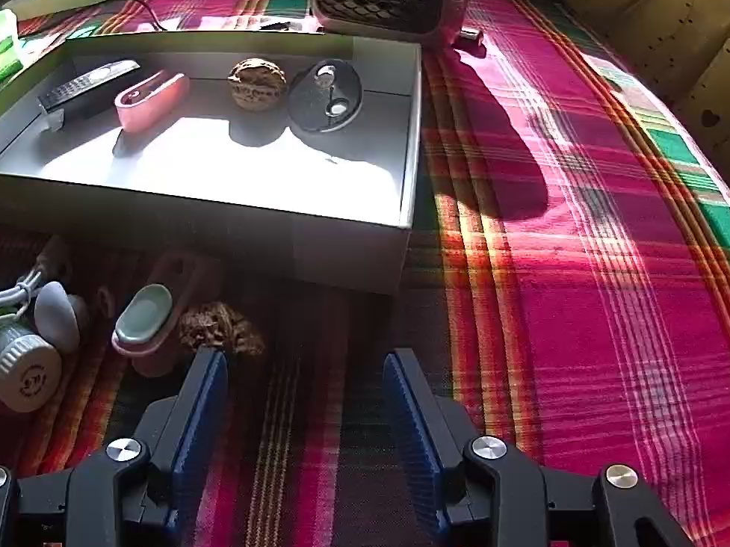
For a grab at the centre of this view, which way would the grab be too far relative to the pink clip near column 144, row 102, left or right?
Right.
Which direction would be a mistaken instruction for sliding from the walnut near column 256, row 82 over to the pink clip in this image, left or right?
Right.
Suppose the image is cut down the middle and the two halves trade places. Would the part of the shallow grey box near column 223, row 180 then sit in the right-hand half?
Yes.
